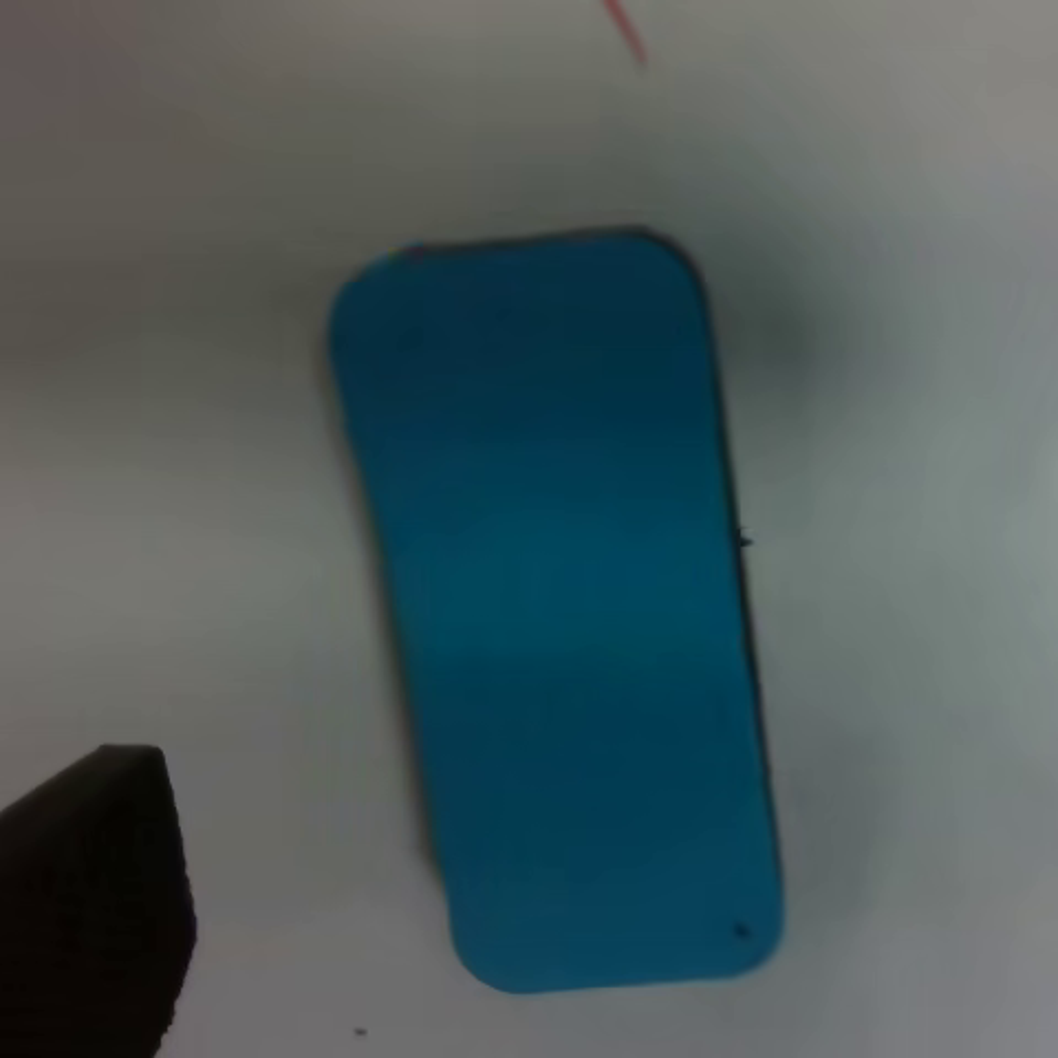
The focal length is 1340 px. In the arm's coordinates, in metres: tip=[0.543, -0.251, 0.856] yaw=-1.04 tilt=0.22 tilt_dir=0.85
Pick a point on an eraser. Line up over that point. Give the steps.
Eraser: at (563, 607)
Spot straight below the gripper: (746, 637)
Error right in the picture ≈ -0.027 m
Error up in the picture ≈ 0.005 m
Picture right, in the arm's axes = (cos(yaw), sin(yaw)) = (cos(-1.04), sin(-1.04)) = (0.506, -0.862)
Picture up, in the arm's axes = (-sin(yaw), cos(yaw)) = (0.862, 0.506)
Move = error right × picture right + error up × picture up = -0.027 × (0.506, -0.862) + 0.005 × (0.862, 0.506) = (-0.009, 0.026) m
New position = tip + move = (0.543, -0.251) + (-0.009, 0.026) = (0.534, -0.225) m
Distance to move = √((-0.009)² + 0.026²) = 0.028 m
Lined up before the move (within 0.02 m)? 0.028 ≥ 0.02, so no
